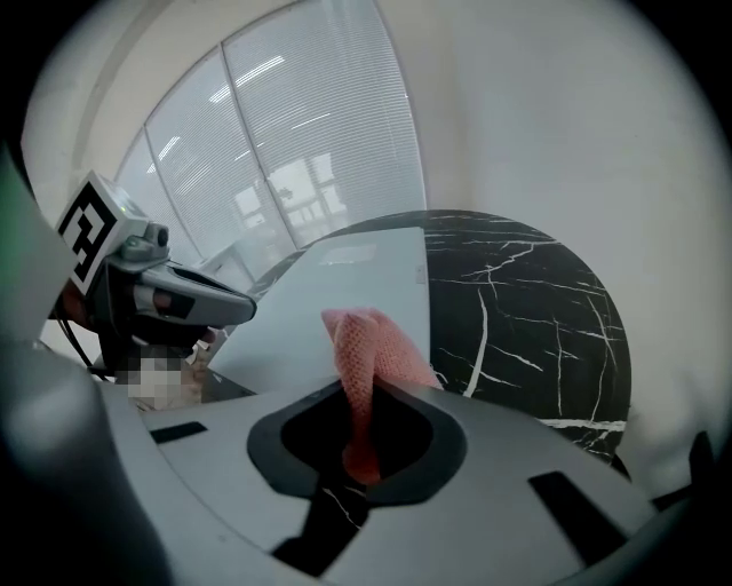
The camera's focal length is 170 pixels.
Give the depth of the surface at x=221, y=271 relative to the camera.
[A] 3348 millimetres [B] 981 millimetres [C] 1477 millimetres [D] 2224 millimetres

C

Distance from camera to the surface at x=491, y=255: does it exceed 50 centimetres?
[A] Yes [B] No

B

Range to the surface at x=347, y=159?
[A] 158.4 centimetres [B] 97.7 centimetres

B

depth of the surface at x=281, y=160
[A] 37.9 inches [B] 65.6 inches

A

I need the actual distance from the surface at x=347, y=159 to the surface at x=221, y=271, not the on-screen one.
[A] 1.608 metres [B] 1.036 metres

A

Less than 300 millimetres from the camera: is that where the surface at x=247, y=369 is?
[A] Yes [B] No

A

